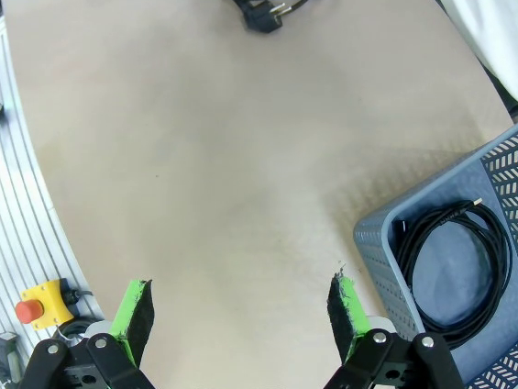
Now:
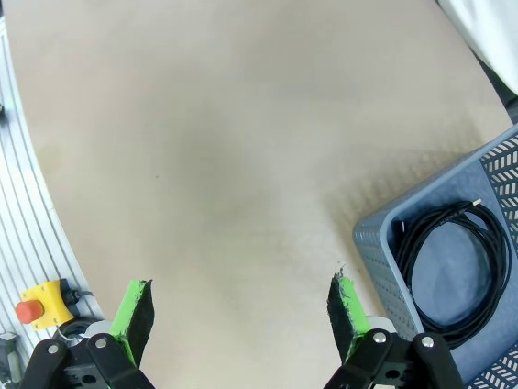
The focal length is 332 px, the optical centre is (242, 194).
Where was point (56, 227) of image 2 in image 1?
[56, 227]
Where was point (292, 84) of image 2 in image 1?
[292, 83]
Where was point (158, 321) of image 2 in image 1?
[157, 321]
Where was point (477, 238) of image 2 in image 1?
[477, 237]
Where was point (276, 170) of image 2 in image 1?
[276, 169]
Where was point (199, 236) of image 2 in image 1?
[199, 235]
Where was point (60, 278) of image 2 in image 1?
[59, 278]
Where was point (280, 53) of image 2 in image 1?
[280, 52]
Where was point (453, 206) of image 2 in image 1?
[454, 206]
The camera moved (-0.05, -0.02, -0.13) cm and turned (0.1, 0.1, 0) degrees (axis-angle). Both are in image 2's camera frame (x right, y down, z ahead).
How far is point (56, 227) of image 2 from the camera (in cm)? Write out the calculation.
Match in image 1: (56, 227)
Lens distortion: too large to triangulate
Estimated depth ≈ 52.4 cm
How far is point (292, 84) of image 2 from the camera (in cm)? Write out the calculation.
Match in image 1: (292, 83)
Lens distortion: small
Corrected for the turn = (292, 83) rotated by (-0.1, -0.1, 0) degrees = (291, 84)
Disparity in x = 291 - 292 = -1 px, too small to triangulate
Estimated depth ≈ 36.9 cm
